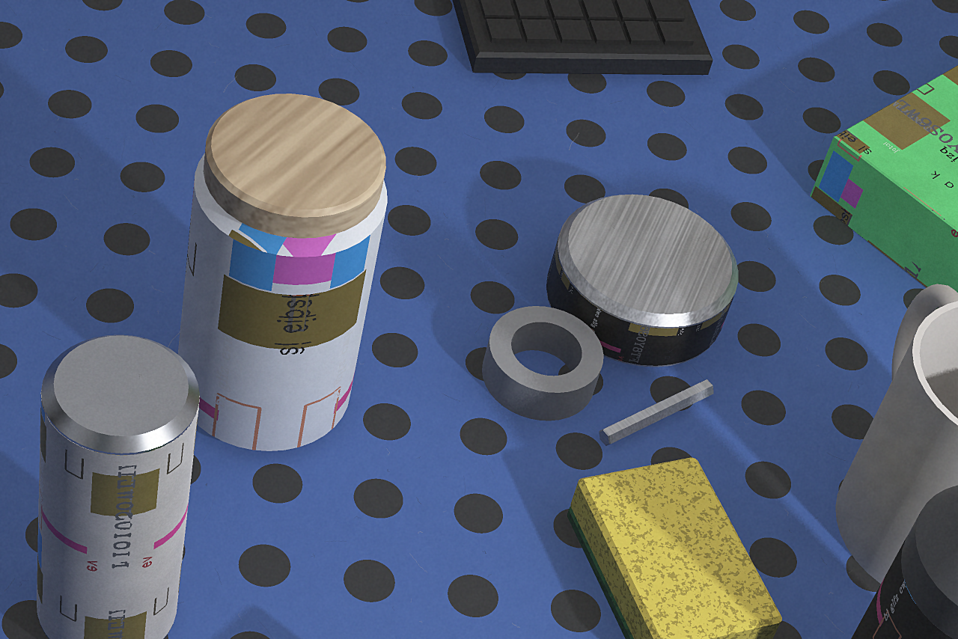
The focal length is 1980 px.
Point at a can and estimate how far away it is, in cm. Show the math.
Position in the image: (114, 488)
Endpoints: (38, 485), (189, 488)
Size in pixels = √((189 − 38)² + (488 − 485)²) = 151 px
Physical size ≈ 5.2 cm
Distance = focal length × physical size ÷ size in pixels = 1980 × 5.2 ÷ 151 = 68.2 cm
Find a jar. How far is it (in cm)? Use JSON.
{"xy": [281, 268], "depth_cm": 74.6}
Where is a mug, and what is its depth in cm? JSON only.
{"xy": [906, 436], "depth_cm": 79.6}
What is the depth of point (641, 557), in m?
0.796
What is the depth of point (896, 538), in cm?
82.2
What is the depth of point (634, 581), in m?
0.787
